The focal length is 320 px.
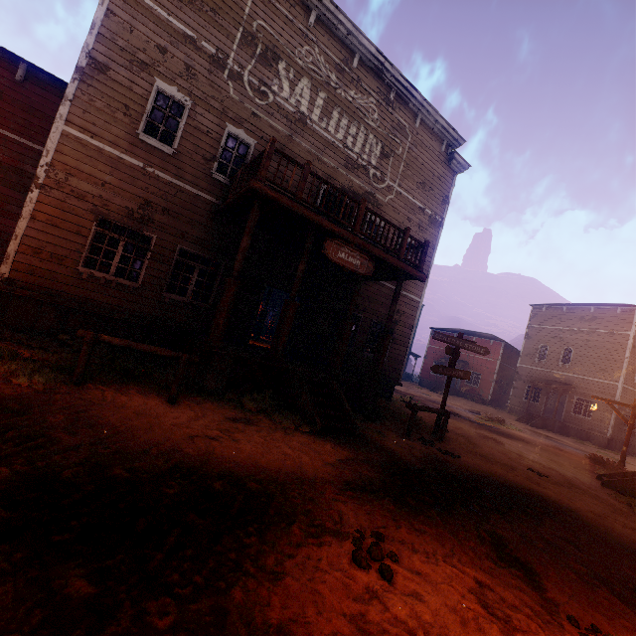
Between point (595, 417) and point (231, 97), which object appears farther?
point (595, 417)

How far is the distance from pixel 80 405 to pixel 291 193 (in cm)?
591

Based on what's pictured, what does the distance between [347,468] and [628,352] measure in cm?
2971

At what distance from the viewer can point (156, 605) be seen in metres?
1.99

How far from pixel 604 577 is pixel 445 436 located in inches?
256

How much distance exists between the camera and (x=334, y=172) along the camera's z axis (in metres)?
11.8

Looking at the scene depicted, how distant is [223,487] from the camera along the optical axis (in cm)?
354

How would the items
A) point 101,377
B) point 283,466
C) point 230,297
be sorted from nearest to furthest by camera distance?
point 283,466 < point 101,377 < point 230,297

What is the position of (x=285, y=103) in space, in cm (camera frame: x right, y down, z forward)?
(-107, -710, 1054)

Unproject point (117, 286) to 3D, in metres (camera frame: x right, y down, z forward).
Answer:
(-5.38, -0.84, 8.55)

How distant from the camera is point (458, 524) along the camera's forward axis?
436 centimetres

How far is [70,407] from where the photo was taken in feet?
14.4

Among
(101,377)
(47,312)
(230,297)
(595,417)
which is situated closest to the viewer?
(101,377)

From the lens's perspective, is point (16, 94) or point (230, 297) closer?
point (230, 297)

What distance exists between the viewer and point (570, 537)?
5.07 meters

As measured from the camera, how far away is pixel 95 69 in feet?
25.8

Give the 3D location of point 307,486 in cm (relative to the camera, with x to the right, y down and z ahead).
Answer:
(-14, 219, 413)

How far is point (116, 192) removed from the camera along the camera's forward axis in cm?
834

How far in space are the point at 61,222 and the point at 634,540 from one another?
1382 cm

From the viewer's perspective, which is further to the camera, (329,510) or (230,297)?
(230,297)

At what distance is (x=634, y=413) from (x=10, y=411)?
2098 cm

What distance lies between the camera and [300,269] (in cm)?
840

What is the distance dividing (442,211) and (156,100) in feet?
42.7
